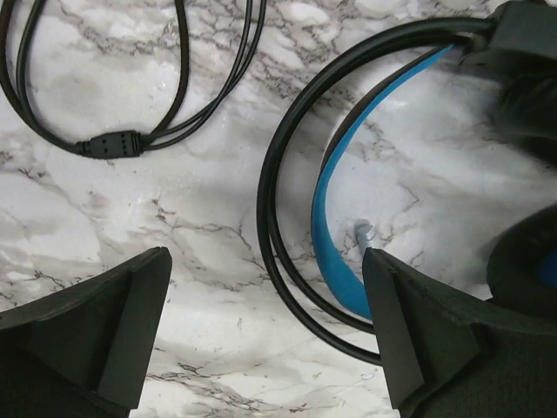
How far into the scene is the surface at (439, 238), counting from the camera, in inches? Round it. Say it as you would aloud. nine inches
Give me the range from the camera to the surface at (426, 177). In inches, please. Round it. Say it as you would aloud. eight inches
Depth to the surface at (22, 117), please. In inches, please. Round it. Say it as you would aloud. seven inches
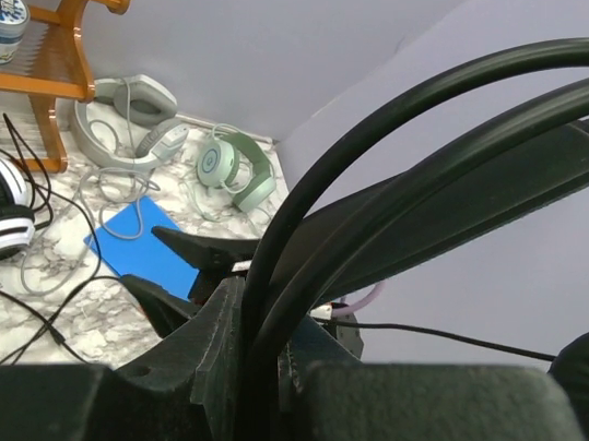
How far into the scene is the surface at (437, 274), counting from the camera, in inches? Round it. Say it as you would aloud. thirty-five inches
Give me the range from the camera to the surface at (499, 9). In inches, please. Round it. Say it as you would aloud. thirty-four inches
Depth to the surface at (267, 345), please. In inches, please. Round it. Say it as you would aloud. four inches
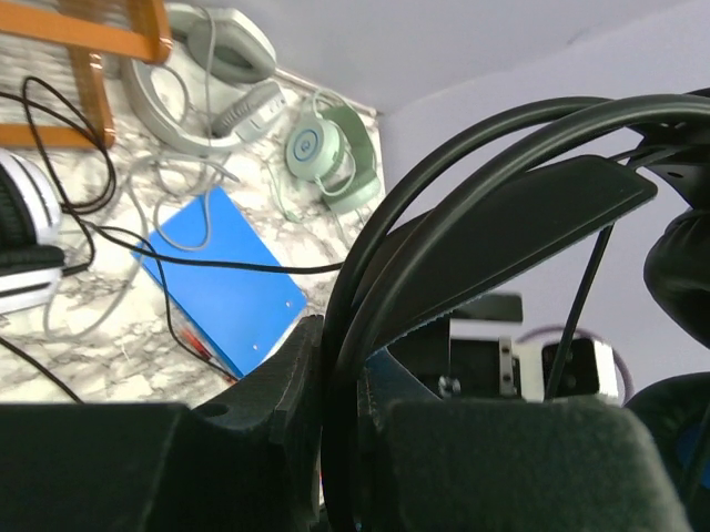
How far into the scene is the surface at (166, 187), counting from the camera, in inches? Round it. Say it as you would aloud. twenty-two inches
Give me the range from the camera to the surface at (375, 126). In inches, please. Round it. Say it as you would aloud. thirty-seven inches
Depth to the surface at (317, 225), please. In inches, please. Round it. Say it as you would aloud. thirty inches
